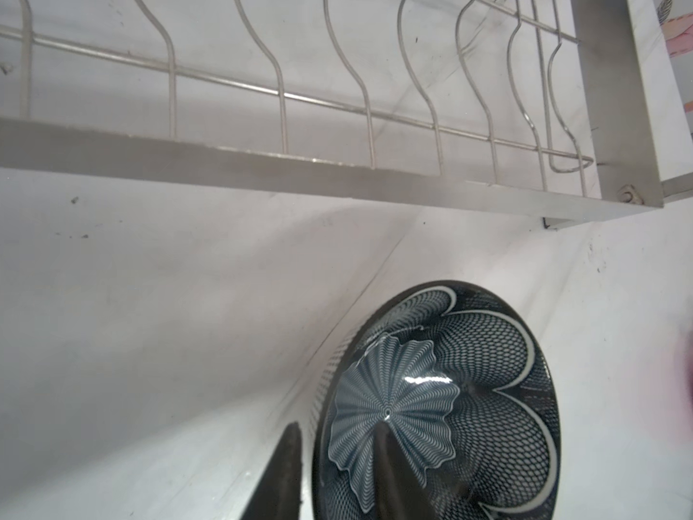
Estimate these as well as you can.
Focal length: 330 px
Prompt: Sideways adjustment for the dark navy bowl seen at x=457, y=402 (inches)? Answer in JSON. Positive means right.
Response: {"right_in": 2.4}

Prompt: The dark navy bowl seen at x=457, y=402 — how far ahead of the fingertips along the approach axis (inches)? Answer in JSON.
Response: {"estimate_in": 2.1}

